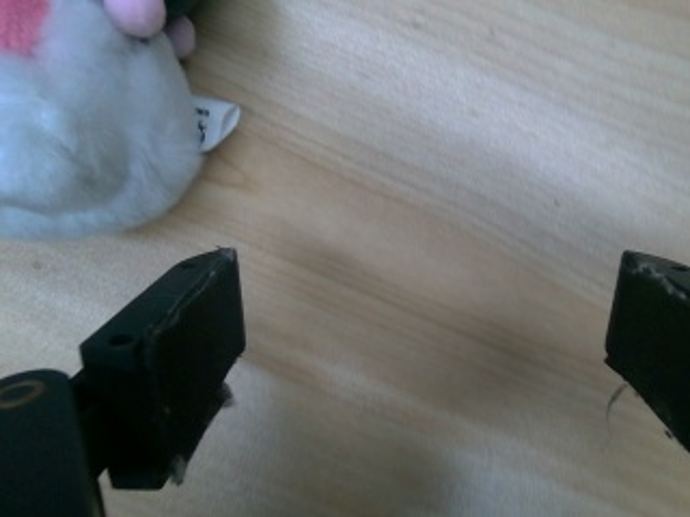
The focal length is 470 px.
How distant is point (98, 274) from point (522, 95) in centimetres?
11.9

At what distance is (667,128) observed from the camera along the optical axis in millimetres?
120

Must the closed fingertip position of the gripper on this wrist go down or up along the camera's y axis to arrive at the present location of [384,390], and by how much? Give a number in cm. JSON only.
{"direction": "down", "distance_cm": 2.8}

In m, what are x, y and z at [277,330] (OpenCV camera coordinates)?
(-0.017, 0.018, 0.122)

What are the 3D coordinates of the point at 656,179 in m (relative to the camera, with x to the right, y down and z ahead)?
(0.085, -0.022, 0.120)

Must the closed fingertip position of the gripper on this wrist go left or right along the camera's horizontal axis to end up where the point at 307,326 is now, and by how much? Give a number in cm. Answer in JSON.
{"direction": "left", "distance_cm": 2.9}

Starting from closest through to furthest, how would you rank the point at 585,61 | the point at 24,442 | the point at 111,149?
1. the point at 24,442
2. the point at 111,149
3. the point at 585,61

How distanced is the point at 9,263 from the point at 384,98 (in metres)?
0.103

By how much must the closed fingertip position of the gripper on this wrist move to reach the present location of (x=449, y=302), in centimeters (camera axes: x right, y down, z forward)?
(0.9, 0.5, 1.0)

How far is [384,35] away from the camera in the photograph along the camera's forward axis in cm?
12.2

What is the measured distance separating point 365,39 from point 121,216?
7.4 cm

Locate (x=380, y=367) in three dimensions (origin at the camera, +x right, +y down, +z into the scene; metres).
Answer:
(0.009, 0.028, 0.122)

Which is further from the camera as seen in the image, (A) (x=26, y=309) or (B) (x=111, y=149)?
(A) (x=26, y=309)

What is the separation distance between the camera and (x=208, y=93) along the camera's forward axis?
0.123 meters

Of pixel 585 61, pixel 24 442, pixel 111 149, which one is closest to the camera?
pixel 24 442

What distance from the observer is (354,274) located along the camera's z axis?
122 mm

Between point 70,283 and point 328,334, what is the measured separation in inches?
2.61

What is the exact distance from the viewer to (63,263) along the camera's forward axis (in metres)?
0.124

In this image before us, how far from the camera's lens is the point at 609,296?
12.1 cm

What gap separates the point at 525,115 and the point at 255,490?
121 millimetres

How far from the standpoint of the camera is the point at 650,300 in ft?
0.253

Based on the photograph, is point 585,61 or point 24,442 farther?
point 585,61

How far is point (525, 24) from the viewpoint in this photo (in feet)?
0.396

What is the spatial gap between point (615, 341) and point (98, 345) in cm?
8.8

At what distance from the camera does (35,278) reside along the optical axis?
124 mm

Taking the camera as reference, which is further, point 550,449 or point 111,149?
point 550,449

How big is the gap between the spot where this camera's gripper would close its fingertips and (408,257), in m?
0.013
